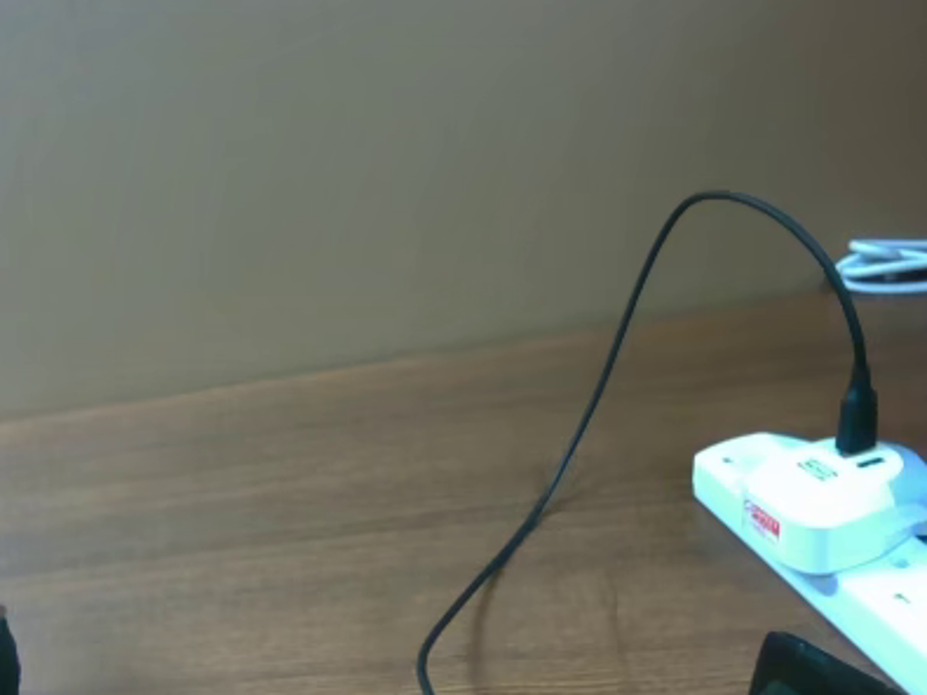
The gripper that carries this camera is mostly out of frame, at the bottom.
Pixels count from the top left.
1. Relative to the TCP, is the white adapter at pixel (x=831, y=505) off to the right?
Yes.
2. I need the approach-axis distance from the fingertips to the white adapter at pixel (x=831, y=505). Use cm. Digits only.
17.5
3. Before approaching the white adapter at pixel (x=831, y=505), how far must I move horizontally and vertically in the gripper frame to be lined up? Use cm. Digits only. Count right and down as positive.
17.1, 9.1
